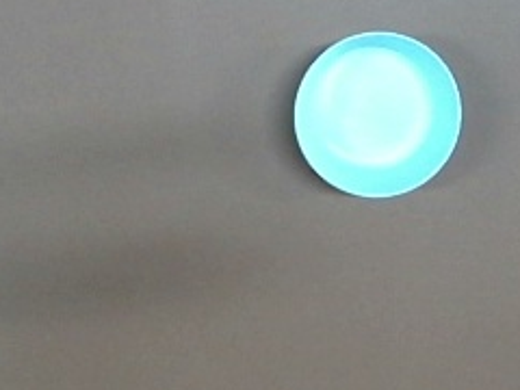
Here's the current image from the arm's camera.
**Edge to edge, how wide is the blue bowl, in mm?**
The real-world width of the blue bowl is close to 122 millimeters.

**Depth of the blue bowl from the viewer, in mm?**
The blue bowl appears at a camera distance of 639 millimeters.

